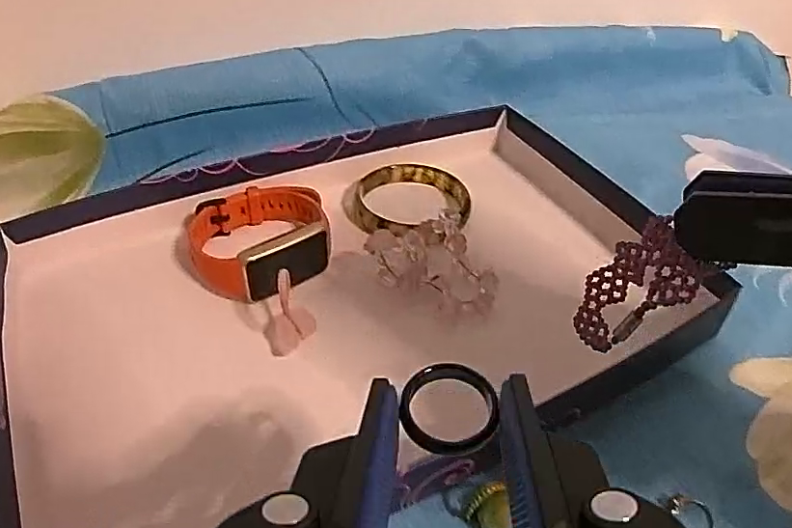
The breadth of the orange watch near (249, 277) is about 6.4 cm.
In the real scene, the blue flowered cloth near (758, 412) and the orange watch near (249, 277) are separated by 22.6 cm, point to point.
